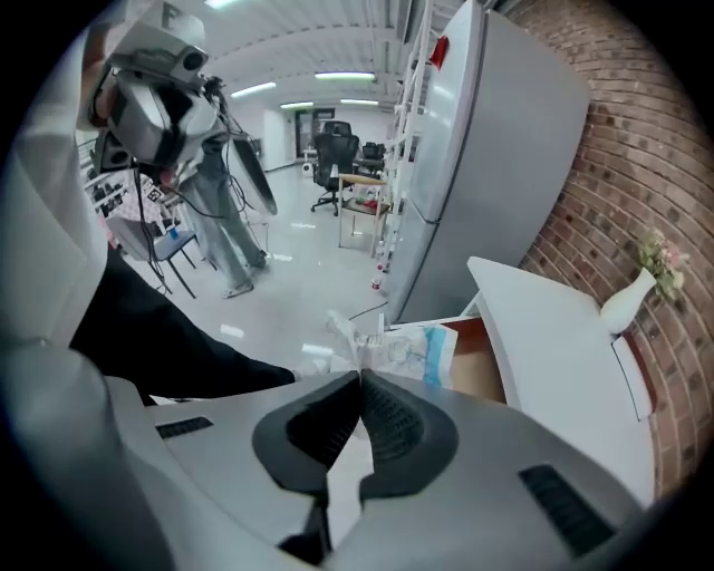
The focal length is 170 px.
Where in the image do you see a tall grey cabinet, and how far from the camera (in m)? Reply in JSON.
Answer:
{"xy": [480, 157], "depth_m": 0.426}

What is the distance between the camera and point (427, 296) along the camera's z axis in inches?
35.88

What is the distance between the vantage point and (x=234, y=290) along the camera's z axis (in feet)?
3.666

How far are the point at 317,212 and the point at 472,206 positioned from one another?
2207 millimetres

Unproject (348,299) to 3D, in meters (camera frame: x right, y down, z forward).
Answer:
(-0.083, 0.113, 1.267)

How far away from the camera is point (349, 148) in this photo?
1800 millimetres

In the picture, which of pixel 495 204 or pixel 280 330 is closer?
pixel 495 204

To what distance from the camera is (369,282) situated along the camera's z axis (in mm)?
1417

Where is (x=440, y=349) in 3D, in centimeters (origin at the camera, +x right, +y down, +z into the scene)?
(6.2, 5.1, 11.9)

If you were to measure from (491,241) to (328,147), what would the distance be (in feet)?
6.865

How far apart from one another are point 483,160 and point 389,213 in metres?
1.258

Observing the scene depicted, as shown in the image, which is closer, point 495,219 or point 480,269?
point 480,269

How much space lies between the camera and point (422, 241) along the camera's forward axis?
0.695 meters

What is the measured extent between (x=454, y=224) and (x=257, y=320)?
1.253 m

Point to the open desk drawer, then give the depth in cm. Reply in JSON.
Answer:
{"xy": [485, 360], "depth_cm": 38.3}

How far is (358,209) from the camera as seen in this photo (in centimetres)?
145.7

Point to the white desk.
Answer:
[552, 369]

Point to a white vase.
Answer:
(627,300)

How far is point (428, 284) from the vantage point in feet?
2.804

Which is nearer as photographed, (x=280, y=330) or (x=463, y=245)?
(x=463, y=245)

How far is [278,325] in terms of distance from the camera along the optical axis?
1030 millimetres
